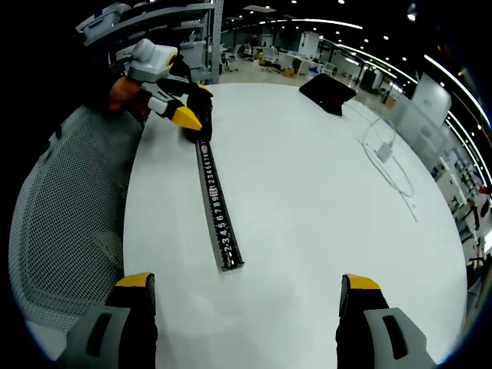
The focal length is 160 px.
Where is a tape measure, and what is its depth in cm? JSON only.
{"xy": [226, 247], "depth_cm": 16.8}
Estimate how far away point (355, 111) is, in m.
0.57
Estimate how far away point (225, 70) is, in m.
2.70
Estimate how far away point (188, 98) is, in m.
0.26
